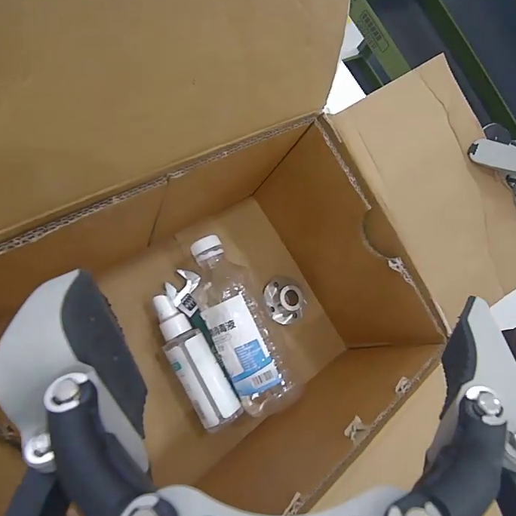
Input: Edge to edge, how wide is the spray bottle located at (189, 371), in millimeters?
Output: approximately 39 millimeters
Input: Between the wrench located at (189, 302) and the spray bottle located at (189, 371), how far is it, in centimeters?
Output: approximately 7.4 centimeters
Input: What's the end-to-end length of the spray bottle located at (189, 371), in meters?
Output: approximately 0.136 meters
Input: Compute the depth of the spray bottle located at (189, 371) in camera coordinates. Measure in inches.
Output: approximately 13.1 inches
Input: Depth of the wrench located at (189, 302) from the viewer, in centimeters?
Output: approximately 37.0 centimeters
